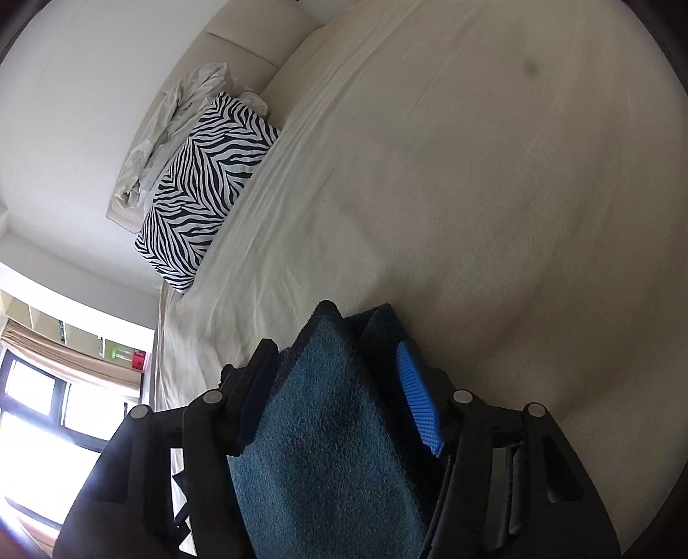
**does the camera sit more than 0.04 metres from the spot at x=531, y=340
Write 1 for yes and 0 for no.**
1

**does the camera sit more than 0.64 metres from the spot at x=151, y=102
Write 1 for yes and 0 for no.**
1

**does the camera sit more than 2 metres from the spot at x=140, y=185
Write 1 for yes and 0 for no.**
0

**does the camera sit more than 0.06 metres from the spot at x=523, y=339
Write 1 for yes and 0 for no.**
1

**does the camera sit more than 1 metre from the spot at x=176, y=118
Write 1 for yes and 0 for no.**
0

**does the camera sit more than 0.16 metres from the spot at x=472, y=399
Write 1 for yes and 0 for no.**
0

